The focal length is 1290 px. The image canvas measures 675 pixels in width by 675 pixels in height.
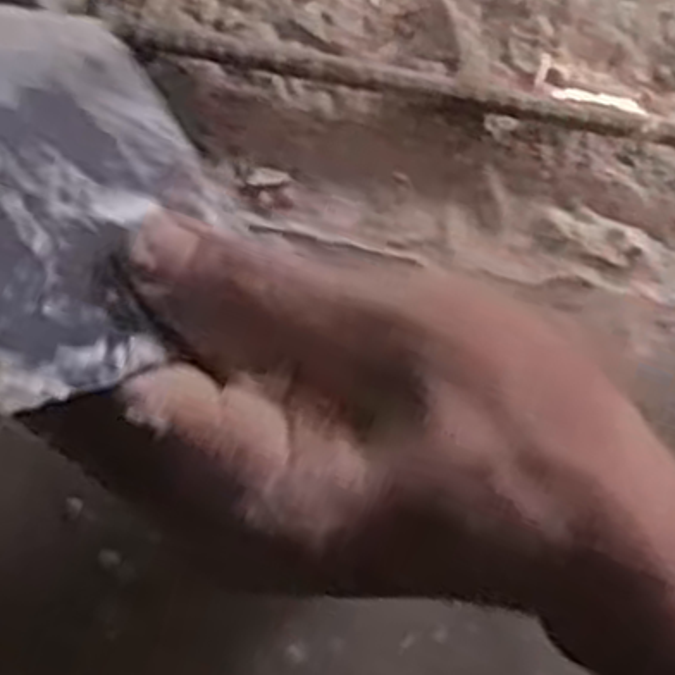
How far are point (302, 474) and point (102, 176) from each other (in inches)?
3.37

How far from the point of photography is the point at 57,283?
23.7 cm

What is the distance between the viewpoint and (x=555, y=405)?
24.9cm

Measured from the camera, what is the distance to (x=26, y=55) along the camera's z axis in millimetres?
289

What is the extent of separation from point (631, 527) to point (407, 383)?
54 millimetres

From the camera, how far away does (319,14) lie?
45.5 cm

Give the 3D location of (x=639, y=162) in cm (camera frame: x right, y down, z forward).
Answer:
(10.8, -6.3, 46.3)

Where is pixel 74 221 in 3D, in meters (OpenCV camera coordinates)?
(-0.053, -0.024, 0.259)

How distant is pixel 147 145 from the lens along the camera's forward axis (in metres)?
0.306

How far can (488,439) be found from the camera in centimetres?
24.2

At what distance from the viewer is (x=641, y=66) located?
466mm

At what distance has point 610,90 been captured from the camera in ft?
1.522

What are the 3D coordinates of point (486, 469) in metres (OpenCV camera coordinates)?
(0.027, 0.024, 0.243)

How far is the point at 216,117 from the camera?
448 millimetres

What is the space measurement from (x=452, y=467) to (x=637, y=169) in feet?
0.826

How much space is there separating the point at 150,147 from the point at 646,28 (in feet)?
0.767
